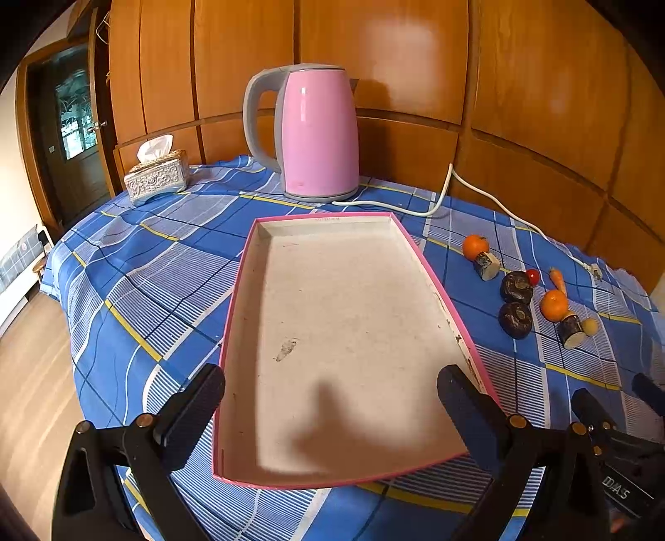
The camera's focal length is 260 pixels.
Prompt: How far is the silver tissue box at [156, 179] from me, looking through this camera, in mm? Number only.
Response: 493

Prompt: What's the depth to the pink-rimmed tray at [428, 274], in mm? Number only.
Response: 244

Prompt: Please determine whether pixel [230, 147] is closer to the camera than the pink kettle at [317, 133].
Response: Nope

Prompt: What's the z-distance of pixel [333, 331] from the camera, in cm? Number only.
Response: 22.4

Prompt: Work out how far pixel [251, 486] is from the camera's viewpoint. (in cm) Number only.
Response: 10.4

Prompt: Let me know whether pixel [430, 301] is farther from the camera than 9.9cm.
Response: Yep

